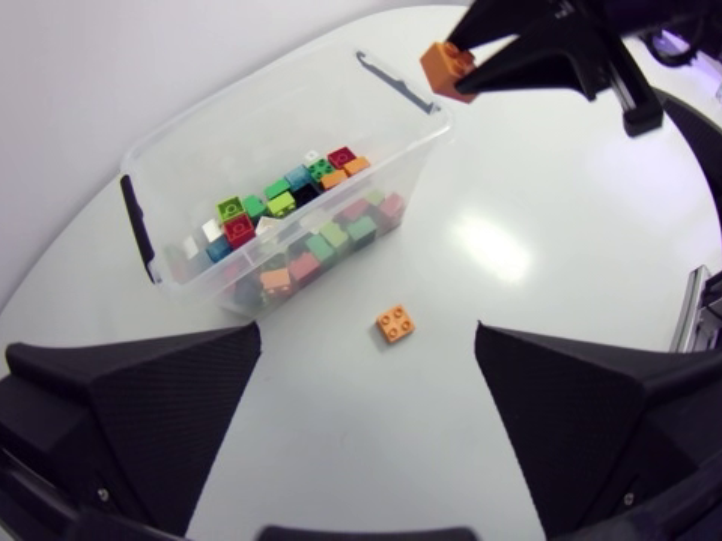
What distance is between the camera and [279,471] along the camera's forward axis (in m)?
0.321

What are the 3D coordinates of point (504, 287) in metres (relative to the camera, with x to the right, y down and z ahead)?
(0.176, 0.023, 0.394)

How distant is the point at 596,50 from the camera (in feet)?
0.342

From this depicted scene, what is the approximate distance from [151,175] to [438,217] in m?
0.350

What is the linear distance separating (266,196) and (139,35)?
13.82 inches

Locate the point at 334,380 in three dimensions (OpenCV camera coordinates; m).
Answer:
(-0.029, 0.121, 0.360)

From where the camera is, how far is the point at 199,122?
0.297 meters

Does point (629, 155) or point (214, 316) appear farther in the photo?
point (629, 155)

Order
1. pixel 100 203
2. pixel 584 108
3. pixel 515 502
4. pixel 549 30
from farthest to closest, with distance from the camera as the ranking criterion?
pixel 584 108
pixel 100 203
pixel 515 502
pixel 549 30

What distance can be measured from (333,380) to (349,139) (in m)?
0.308

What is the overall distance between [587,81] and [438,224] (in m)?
0.314

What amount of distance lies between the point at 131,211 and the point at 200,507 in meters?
0.336

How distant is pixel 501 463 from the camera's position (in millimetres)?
316

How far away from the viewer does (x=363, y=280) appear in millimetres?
403

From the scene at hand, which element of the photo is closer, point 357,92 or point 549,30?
point 549,30

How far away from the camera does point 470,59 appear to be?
0.173 meters

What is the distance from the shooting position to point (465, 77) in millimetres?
164

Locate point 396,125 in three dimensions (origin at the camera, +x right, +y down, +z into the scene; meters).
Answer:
(0.038, -0.157, 0.344)

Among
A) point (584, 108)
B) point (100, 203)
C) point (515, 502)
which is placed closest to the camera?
point (515, 502)

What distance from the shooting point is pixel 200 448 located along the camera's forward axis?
0.074m

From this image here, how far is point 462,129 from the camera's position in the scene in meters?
0.493

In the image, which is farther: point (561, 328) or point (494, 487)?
point (561, 328)

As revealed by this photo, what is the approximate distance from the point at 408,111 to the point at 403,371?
27.5cm
